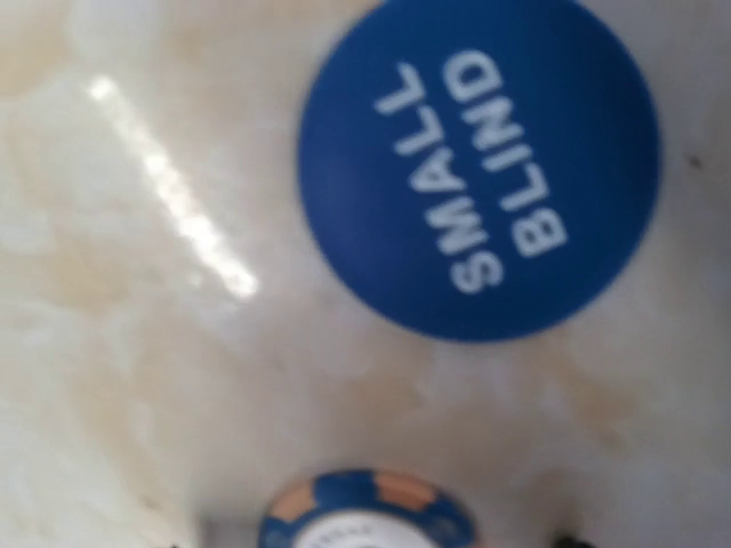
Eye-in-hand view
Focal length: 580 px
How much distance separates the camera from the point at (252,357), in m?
0.089
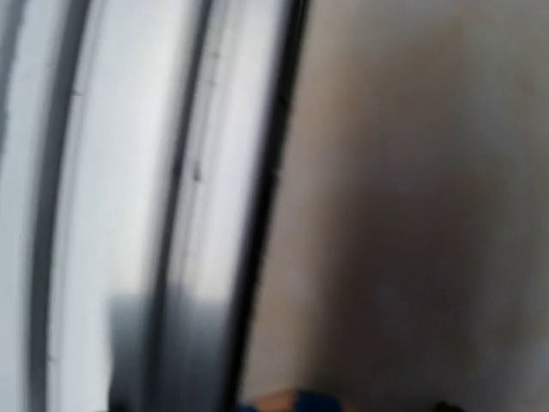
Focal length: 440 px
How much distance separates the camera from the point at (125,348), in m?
0.092
